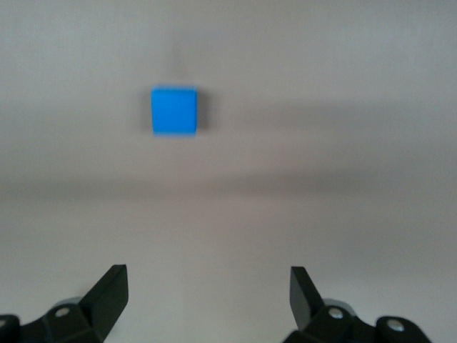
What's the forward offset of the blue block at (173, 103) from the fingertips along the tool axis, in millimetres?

153 millimetres

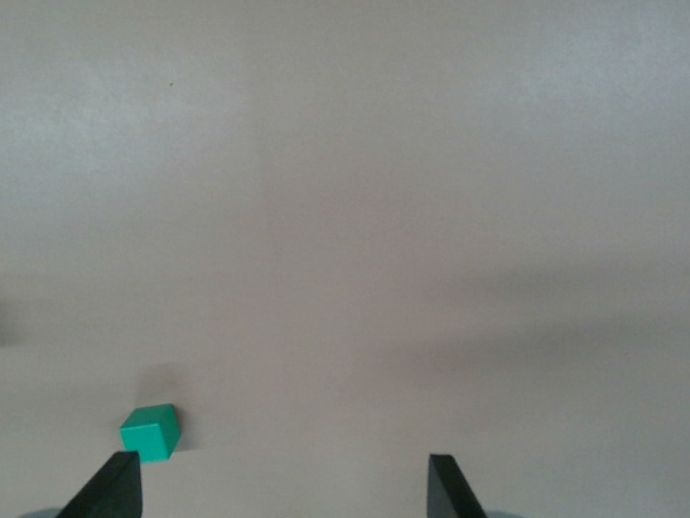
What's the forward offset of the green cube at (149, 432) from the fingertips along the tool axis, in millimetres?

379 millimetres

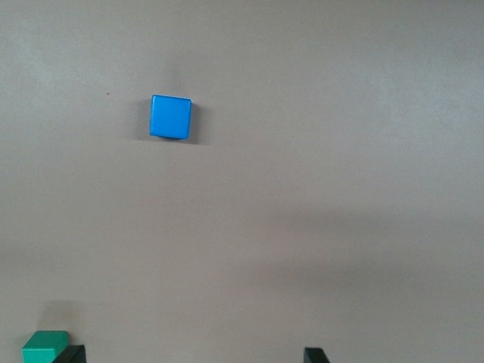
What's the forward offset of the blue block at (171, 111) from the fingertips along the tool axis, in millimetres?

320 millimetres

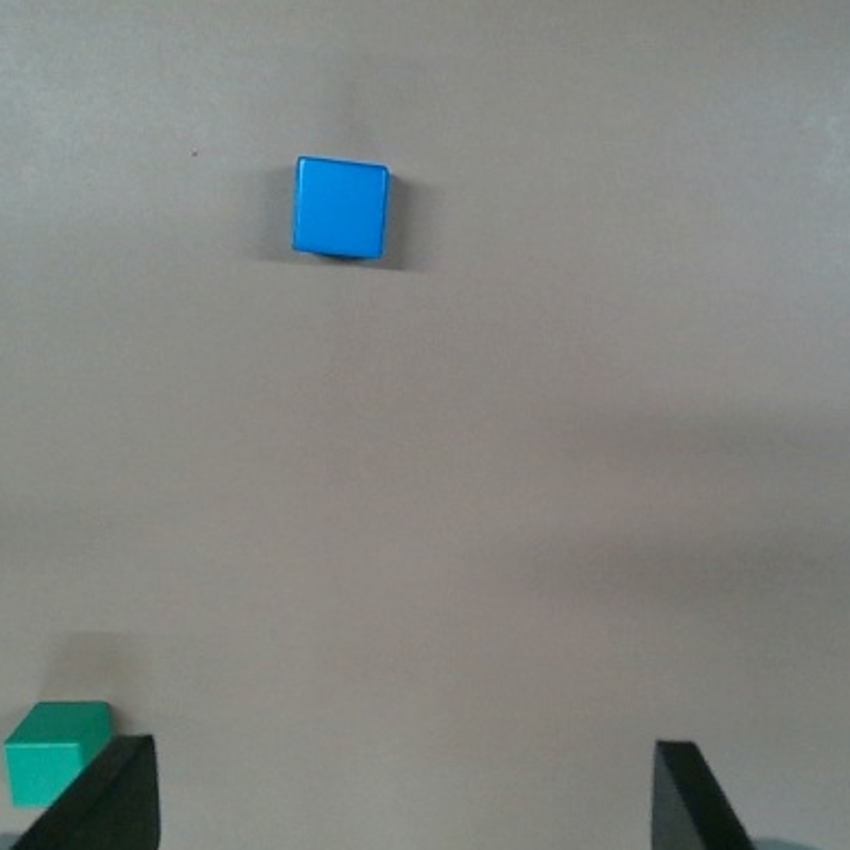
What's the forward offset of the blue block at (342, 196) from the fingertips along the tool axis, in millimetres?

313 millimetres

